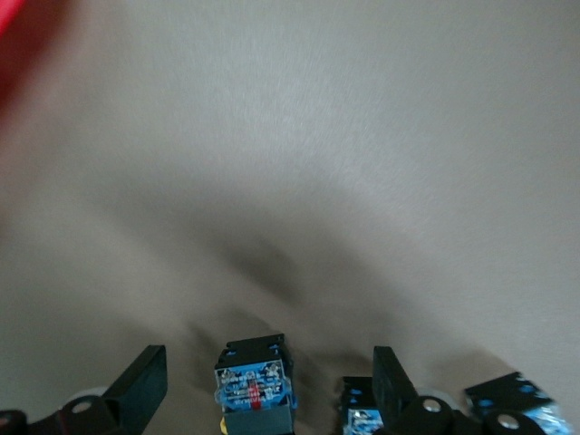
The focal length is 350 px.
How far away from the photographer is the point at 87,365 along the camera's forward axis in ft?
0.654

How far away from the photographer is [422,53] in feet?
0.553

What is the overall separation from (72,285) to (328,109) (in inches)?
6.59

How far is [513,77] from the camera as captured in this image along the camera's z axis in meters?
0.169

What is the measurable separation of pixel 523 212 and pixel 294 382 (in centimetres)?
15.3

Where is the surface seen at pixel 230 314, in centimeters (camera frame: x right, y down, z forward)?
(-3.4, 5.1, 19.2)

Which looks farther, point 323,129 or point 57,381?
point 57,381

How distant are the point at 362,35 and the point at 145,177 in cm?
12.9

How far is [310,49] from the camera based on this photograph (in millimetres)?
169

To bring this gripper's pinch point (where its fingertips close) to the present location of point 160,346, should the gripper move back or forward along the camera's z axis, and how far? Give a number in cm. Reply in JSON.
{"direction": "back", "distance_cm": 1.9}

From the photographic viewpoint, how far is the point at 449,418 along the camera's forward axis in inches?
3.89

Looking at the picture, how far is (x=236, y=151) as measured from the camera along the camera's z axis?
0.584 ft

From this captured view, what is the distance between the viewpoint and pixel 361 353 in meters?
0.193

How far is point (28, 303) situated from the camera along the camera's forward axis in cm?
19.4

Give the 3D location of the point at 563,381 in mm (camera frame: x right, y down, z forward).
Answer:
(148, 88, 191)

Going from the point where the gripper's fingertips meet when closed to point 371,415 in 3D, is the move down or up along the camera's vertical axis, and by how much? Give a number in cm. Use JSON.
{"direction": "down", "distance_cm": 3.2}

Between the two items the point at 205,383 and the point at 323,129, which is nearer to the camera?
the point at 323,129

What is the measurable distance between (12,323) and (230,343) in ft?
0.415

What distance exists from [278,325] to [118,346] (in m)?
0.092

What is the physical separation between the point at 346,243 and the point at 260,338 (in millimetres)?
67

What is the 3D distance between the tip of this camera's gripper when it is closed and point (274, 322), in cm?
2.9

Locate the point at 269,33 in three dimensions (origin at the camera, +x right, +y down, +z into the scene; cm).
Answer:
(-1.1, -9.1, 16.9)

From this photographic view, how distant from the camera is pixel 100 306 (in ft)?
0.635

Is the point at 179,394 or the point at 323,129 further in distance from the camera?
the point at 179,394

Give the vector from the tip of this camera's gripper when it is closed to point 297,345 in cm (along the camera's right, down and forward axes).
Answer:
(1.3, 0.6, 2.9)
